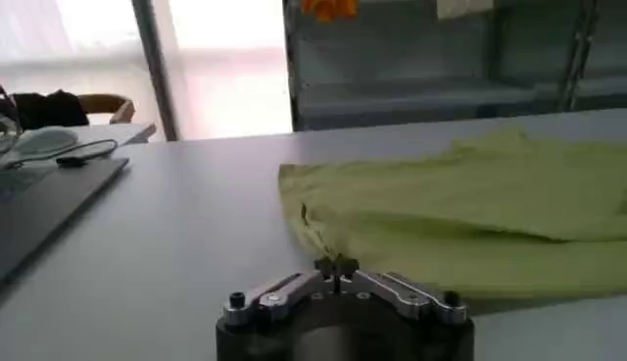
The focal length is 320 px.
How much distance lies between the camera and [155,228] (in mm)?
352

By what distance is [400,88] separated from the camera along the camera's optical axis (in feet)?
4.381

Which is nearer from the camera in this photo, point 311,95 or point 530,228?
point 530,228

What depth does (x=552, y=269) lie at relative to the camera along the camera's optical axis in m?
0.250

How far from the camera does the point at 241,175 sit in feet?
1.552

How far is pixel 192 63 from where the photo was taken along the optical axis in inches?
64.60

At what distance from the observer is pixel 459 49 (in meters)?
1.482

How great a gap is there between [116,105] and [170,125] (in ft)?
0.931

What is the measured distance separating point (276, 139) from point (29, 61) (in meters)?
1.754

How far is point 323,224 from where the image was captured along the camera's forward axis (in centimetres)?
32.6

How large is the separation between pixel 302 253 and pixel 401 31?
1.411 meters

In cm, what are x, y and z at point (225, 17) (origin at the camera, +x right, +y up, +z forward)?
(-42.8, 80.4, 154.7)

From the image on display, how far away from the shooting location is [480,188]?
379 millimetres

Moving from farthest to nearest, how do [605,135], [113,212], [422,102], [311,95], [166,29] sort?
[166,29] → [311,95] → [422,102] → [605,135] → [113,212]

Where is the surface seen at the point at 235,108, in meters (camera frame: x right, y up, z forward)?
(-0.423, 0.407, 1.731)

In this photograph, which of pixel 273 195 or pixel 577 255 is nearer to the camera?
pixel 577 255

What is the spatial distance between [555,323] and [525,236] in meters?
0.093

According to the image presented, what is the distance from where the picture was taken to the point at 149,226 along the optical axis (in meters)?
0.354

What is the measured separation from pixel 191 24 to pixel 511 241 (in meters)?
1.713

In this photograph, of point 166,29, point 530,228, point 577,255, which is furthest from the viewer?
point 166,29

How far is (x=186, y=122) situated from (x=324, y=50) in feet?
2.796

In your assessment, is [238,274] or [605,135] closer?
[238,274]

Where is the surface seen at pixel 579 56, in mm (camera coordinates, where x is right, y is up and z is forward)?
(879, 425, 1065)
